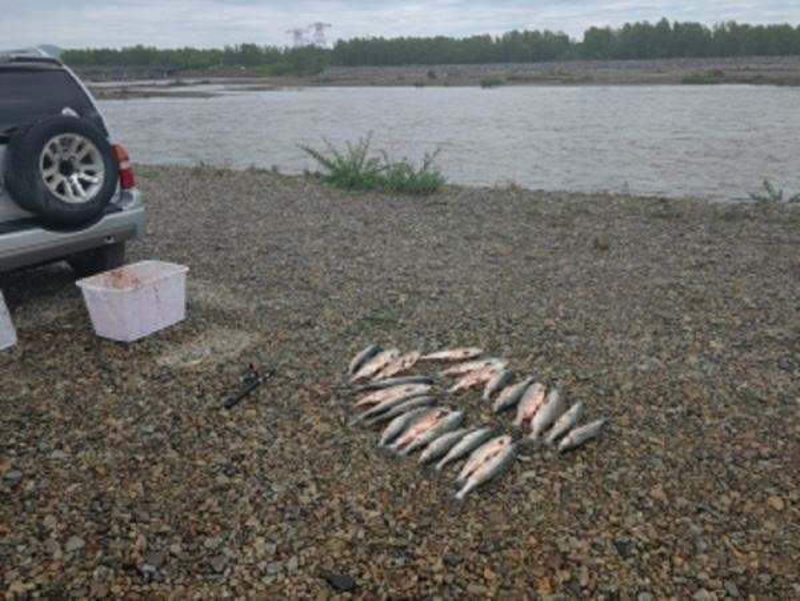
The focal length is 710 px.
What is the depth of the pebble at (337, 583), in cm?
327.3
